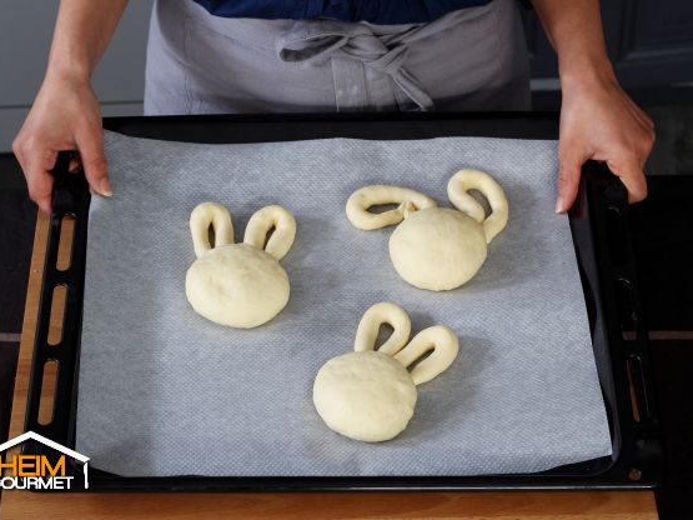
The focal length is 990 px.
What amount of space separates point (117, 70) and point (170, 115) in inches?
30.7

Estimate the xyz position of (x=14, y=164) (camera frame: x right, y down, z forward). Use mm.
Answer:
(-693, -199, 2048)

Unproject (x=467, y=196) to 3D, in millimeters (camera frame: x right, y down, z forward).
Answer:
(134, -70, 1089)

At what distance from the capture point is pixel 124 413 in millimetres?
939

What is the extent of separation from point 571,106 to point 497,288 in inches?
8.8

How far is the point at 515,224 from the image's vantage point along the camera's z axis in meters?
1.09

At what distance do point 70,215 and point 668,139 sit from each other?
4.81 ft

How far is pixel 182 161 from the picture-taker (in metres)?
1.11

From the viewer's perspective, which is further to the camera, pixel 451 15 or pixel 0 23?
pixel 0 23

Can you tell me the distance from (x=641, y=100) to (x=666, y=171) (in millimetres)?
172

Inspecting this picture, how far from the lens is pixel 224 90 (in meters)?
1.18

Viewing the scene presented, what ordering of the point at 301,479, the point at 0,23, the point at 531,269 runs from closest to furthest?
the point at 301,479 → the point at 531,269 → the point at 0,23

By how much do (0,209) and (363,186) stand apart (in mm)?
814

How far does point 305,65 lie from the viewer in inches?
44.1

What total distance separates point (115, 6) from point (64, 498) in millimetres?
560

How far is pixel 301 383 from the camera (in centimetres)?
97

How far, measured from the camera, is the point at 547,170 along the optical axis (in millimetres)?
1117

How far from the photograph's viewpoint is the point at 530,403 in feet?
3.13

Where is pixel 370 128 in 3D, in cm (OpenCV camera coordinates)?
(3, -15, 113)

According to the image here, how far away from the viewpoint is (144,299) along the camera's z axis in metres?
1.02

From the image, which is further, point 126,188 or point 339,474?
point 126,188

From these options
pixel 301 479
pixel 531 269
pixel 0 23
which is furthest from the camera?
pixel 0 23
